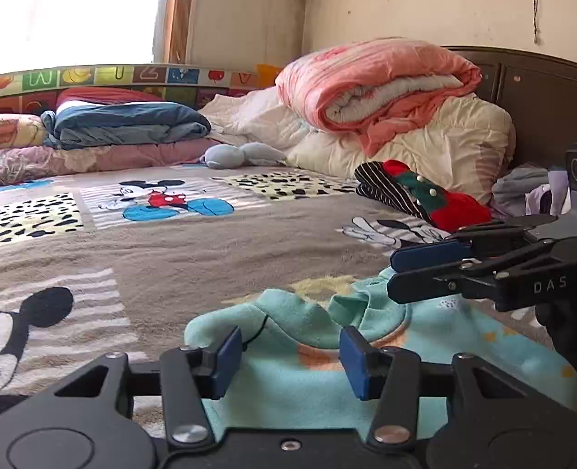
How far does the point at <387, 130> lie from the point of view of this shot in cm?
90.3 centimeters

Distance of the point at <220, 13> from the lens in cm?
153.0 centimeters

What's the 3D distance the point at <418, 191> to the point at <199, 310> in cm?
47.0 centimeters

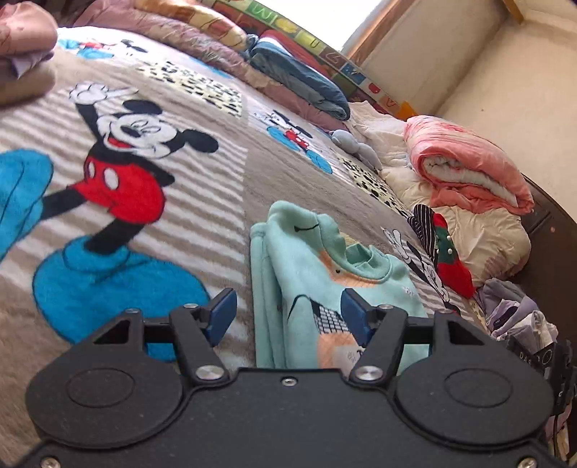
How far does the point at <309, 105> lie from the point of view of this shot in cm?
114.3 centimeters

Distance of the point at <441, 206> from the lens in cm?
87.9 centimeters

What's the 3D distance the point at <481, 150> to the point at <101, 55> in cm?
127.7 centimeters

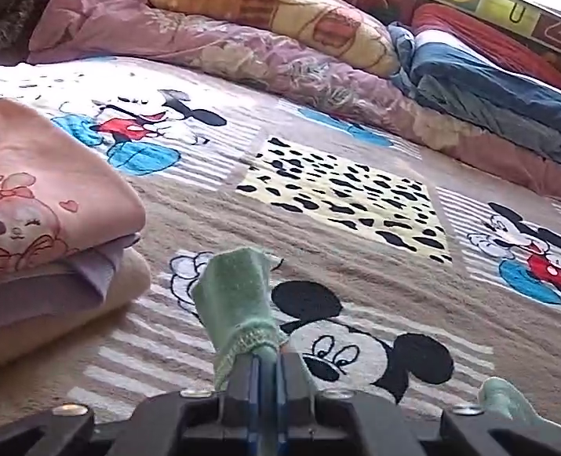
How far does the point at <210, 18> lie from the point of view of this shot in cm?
129.9 centimeters

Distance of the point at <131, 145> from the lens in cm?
72.8 centimeters

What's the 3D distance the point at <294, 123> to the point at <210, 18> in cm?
41.6 centimeters

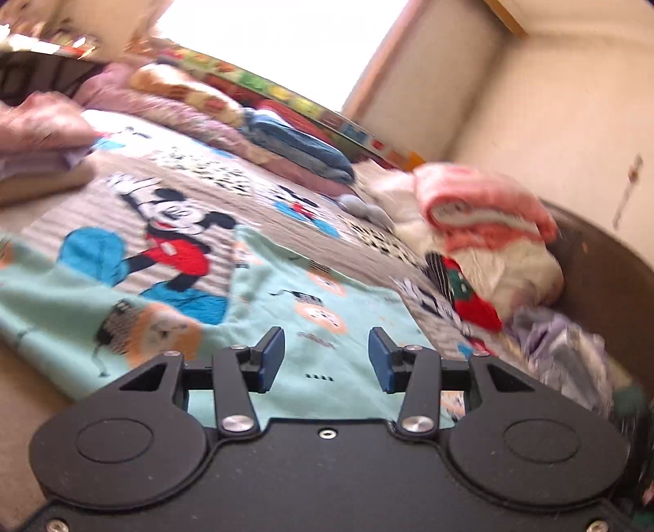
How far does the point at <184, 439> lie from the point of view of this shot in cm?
5.1 centimeters

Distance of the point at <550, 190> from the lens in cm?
127.8 centimeters

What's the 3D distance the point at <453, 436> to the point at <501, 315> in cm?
96.9 centimeters

